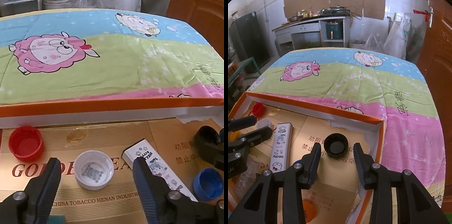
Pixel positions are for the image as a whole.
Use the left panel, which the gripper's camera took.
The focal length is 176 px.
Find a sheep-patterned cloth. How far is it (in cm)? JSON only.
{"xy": [100, 65], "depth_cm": 22.5}
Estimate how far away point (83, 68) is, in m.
0.218
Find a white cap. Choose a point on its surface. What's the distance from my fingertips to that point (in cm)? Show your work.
Where the fingertips would meet: pixel (98, 162), depth ≈ 13.1 cm
White cap: pixel (94, 170), depth ≈ 13.5 cm
Ahead = object depth - fingertip depth = 13.5 - 13.1 = 0.4 cm
Right of the fingertips ≈ -0.3 cm
Down from the fingertips ≈ 0.8 cm
Total distance = sqrt(ahead^2 + right^2 + down^2) = sqrt(0.4^2 + (-0.3)^2 + 0.8^2) = 0.9 cm
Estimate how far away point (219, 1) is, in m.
0.445
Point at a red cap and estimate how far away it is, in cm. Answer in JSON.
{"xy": [26, 143], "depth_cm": 14.4}
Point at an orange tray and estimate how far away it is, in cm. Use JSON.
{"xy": [88, 107], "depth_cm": 14.8}
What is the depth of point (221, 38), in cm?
50.5
